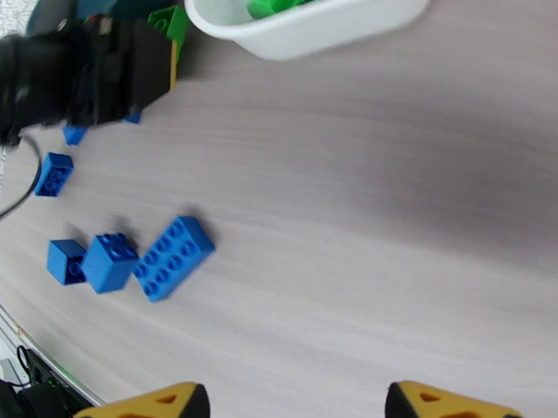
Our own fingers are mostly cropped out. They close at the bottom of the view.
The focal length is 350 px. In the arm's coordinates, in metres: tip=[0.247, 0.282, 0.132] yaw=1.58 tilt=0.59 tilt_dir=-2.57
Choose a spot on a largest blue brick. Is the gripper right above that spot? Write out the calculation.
Largest blue brick: pixel (174, 258)
Going straight down, the gripper lands at: (375, 312)
Gap right in the picture ≈ -0.130 m
Gap up in the picture ≈ 0.032 m
Picture right, in the arm's axes = (cos(yaw), sin(yaw)) = (cos(1.58), sin(1.58)) = (-0.009, 1.000)
Picture up, in the arm's axes = (-sin(yaw), cos(yaw)) = (-1.000, -0.009)
Move = gap right × picture right + gap up × picture up = -0.130 × (-0.009, 1.000) + 0.032 × (-1.000, -0.009) = (-0.031, -0.130) m
New position = tip + move = (0.247, 0.282) + (-0.031, -0.130) = (0.216, 0.152) m
Length of the move = √((-0.031)² + (-0.130)²) = 0.134 m
Lined up (within 0.02 m)? 0.134 ≥ 0.02, so no
